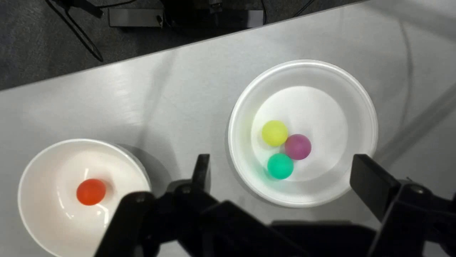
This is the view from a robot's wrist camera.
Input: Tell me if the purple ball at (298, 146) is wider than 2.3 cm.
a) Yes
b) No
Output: a
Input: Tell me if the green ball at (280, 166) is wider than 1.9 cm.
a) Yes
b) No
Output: a
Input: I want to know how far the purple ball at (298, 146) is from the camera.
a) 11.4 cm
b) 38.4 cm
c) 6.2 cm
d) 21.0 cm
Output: b
